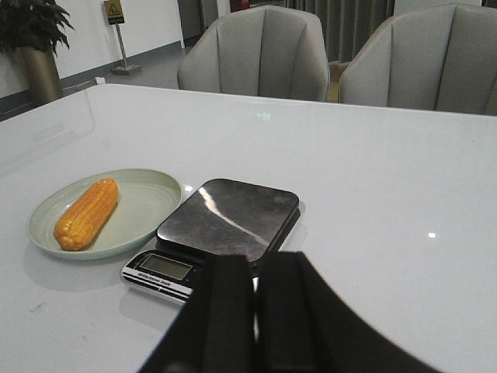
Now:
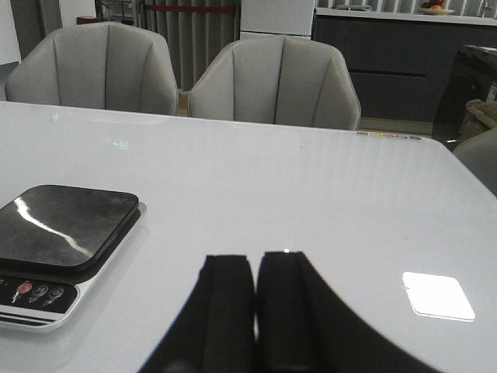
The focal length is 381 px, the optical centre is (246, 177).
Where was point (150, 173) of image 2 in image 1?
[305, 167]
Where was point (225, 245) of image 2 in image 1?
[384, 253]
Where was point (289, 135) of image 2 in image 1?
[457, 126]
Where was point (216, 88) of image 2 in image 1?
[370, 69]
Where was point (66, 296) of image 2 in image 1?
hidden
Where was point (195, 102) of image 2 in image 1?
[347, 84]
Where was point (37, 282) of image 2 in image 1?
hidden
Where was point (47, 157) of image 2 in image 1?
[215, 146]
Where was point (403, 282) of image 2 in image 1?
out of view
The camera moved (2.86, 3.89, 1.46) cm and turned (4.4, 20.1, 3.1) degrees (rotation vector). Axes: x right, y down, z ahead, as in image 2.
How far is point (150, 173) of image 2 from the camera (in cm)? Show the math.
Same point in image 1: (305, 167)
Lens distortion: small
Corrected for the turn = (305, 167) rotated by (-4.4, -20.1, -3.1) degrees = (170, 197)
Parallax in y = 197 - 173 = 24 px
Pixels from centre = 197 - 177 = 20 px
Depth = (focal length × move down - pixels from centre × move ahead) / parallax = (381 × 3.89 - 20 × 1.46) / 24 = (1482.09 - 29.2) / 24 = 1452.89 / 24 = 60.5 cm
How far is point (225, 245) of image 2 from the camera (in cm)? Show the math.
Same point in image 1: (384, 253)
Lens distortion: small
Corrected for the turn = (384, 253) rotated by (-4.4, -20.1, -3.1) degrees = (250, 275)
Parallax in y = 275 - 245 = 30 px
Pixels from centre = 275 - 177 = 98 px
Depth = (focal length × move down - pixels from centre × move ahead) / parallax = (381 × 3.89 - 98 × 1.46) / 30 = (1482.09 - 143.08) / 30 = 1339.01 / 30 = 44.6 cm
